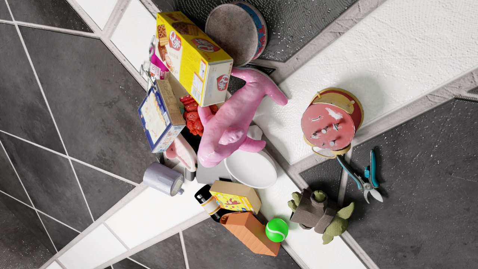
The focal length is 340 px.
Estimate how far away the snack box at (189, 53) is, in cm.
75.3
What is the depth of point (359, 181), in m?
0.764
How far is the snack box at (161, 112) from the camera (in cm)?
91.5
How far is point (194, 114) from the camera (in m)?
0.826
